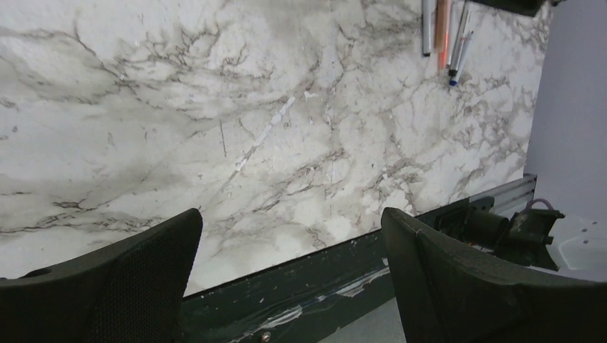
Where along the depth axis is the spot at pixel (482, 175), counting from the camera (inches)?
22.8 inches.
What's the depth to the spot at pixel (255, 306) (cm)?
32.4 centimeters.
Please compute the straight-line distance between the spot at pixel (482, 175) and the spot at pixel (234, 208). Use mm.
493 millimeters.
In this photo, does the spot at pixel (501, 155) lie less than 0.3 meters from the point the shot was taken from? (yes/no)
No.
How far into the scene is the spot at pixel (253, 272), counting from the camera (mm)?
315 millimeters.
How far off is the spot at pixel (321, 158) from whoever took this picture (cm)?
33.6 centimeters.
